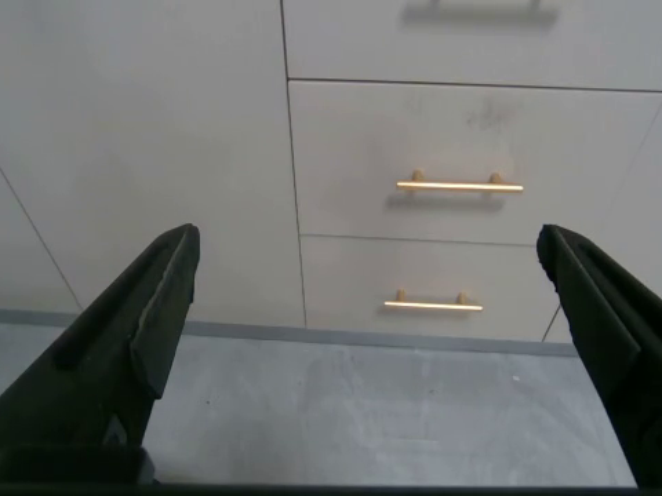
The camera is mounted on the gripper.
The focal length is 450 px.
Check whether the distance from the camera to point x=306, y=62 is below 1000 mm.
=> yes
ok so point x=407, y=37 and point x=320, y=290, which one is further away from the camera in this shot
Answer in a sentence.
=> I'd go with point x=320, y=290.
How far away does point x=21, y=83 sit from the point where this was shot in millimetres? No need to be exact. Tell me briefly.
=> 534 mm, roughly.
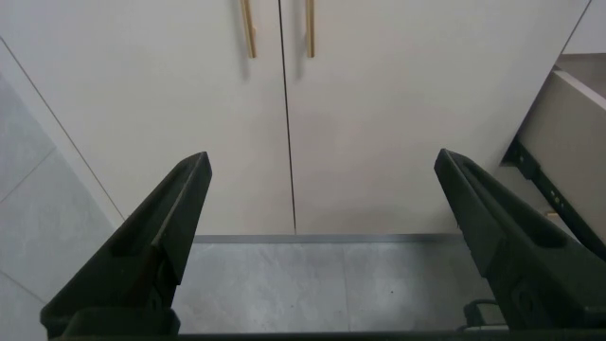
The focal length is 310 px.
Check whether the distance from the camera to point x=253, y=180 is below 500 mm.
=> no
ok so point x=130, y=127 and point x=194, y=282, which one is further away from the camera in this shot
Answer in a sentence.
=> I'd go with point x=194, y=282.
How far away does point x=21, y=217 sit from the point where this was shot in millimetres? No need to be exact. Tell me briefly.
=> 472 mm, roughly.
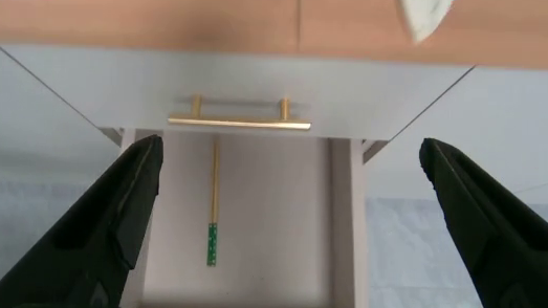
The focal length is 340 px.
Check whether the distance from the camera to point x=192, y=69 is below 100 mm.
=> no
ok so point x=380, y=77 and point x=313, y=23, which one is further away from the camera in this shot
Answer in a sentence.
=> I'd go with point x=380, y=77.
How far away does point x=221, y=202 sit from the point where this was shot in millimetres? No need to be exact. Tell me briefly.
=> 593 mm, roughly.
